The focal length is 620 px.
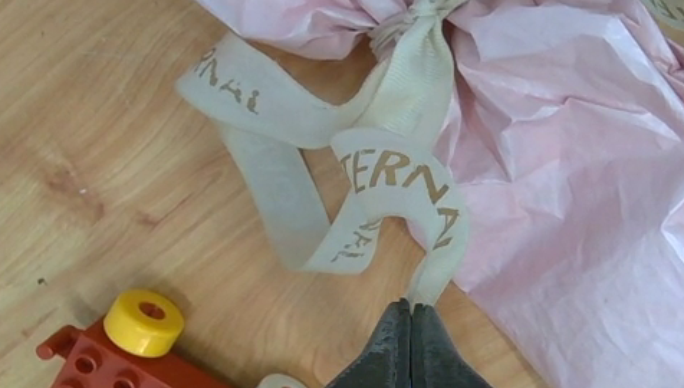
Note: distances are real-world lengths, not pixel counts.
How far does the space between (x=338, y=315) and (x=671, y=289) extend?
129 millimetres

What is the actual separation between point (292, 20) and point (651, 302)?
0.13 metres

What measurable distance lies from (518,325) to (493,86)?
0.09 metres

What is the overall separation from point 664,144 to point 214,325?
0.606 ft

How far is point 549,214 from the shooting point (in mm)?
189

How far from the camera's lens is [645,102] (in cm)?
15.7

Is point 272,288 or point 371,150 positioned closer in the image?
point 371,150

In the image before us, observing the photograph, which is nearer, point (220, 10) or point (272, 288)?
point (220, 10)

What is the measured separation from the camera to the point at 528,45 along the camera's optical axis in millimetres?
162

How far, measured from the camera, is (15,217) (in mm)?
263

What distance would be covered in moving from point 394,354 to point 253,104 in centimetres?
9.5

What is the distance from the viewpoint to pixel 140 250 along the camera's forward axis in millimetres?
258

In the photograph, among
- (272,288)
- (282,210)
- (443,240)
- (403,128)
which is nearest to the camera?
(443,240)

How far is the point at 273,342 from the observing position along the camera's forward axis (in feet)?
0.85

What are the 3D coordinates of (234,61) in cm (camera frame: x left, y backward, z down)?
(2.9, -17.9, -3.6)

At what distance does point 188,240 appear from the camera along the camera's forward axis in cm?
25.4

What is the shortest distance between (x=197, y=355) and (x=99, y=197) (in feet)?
0.24

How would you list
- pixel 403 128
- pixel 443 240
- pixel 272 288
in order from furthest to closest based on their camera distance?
pixel 272 288 > pixel 403 128 > pixel 443 240

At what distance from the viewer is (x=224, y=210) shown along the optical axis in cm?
24.9

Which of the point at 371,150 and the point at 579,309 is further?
the point at 579,309

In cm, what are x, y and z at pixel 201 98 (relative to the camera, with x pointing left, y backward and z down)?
(3.9, -18.5, -2.7)

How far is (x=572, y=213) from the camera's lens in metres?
0.18

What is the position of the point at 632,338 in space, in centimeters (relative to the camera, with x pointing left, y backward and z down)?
(-9.1, -18.1, 4.5)
